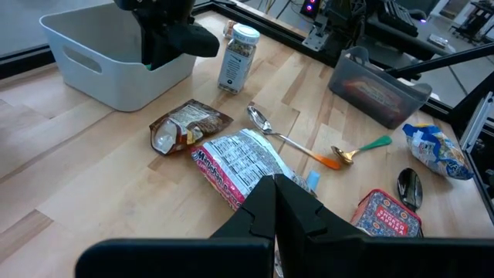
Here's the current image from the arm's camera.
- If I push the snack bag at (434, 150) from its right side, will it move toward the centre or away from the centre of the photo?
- Toward the centre.
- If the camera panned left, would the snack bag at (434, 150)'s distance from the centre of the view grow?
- Yes.
